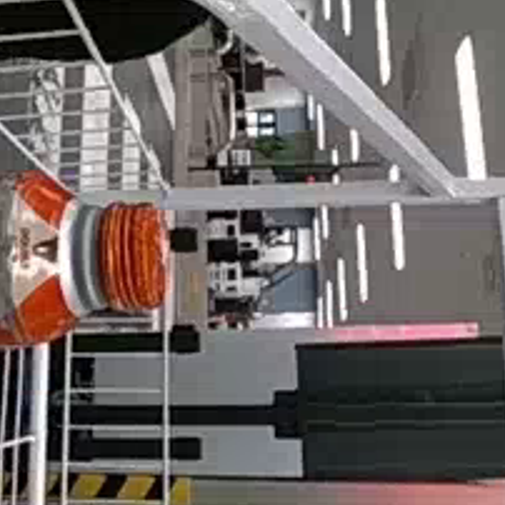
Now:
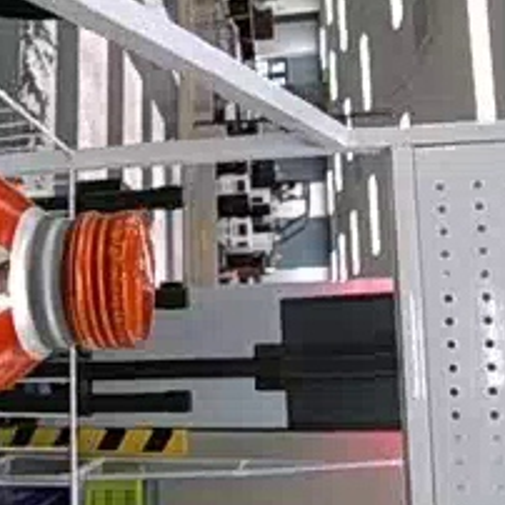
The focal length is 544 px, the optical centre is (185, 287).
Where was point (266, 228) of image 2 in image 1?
[254, 273]
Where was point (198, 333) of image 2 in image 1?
[210, 378]
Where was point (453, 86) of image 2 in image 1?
[442, 141]
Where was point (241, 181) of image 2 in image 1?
[231, 225]
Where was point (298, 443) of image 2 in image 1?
[307, 493]
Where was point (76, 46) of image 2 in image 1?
[81, 90]
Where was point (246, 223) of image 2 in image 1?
[235, 268]
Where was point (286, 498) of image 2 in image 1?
out of view
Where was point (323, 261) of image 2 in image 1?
[310, 306]
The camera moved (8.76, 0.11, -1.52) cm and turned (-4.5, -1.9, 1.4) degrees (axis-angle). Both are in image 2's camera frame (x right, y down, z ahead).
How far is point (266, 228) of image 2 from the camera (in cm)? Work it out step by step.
In image 1: (254, 273)
Lens distortion: small
Without the rotation = (254, 273) rotated by (4.5, 1.9, -1.4) degrees = (272, 228)
Shift in x = 272 - 266 = 6 px, too small to triangulate
Depth ~ 702.1 cm
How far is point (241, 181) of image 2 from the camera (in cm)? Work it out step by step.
In image 1: (231, 225)
Lens distortion: small
Without the rotation = (231, 225) rotated by (4.5, 1.9, -1.4) degrees = (248, 180)
Shift in x = 248 - 241 = 7 px, too small to triangulate
Depth ~ 819.4 cm
